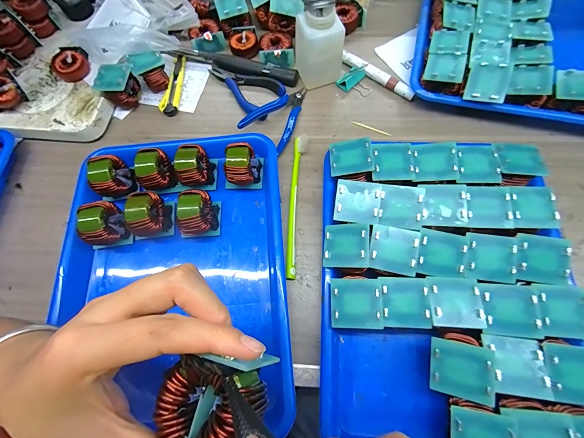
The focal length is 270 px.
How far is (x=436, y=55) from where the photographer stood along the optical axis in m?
0.355

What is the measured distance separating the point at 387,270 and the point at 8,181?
507mm

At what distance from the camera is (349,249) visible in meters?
0.268

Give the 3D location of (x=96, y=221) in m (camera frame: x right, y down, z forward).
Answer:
(-0.212, 0.002, 0.291)

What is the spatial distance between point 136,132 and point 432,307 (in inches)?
17.29

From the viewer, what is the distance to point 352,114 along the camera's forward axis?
387mm

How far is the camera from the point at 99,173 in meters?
0.316

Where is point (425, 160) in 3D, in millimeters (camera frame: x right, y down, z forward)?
(149, -65, 301)

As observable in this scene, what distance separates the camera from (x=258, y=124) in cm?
38.8

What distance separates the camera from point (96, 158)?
0.318m

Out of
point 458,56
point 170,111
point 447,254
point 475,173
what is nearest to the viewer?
point 447,254

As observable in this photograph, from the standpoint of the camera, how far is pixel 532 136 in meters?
0.362

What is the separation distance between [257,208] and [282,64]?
238 mm

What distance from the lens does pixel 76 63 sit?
0.384 meters

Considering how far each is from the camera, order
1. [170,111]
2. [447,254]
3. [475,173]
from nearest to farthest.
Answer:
[447,254], [475,173], [170,111]

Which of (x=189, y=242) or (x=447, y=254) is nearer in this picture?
(x=447, y=254)

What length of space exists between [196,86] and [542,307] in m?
0.504

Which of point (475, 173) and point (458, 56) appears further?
point (458, 56)

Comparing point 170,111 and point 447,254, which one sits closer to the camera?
point 447,254

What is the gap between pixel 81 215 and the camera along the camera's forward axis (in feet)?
0.956

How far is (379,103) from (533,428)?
38.4cm

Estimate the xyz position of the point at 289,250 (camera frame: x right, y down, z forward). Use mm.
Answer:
(-3, 37, 315)

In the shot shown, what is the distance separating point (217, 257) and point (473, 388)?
0.904 ft
